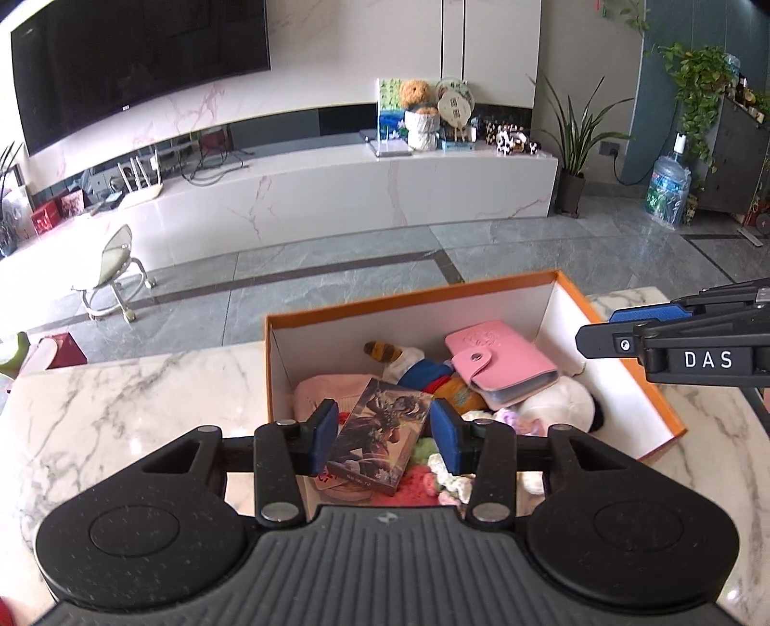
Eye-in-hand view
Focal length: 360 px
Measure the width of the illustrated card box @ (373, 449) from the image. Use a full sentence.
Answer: To grasp the illustrated card box @ (373, 449), the gripper must open about 5.5 cm.
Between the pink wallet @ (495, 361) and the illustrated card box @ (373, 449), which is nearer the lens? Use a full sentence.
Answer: Out of the illustrated card box @ (373, 449) and the pink wallet @ (495, 361), closest to the camera is the illustrated card box.
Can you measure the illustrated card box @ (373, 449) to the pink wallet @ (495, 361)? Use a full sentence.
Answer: Between the illustrated card box @ (373, 449) and the pink wallet @ (495, 361), the distance is 13.3 cm.
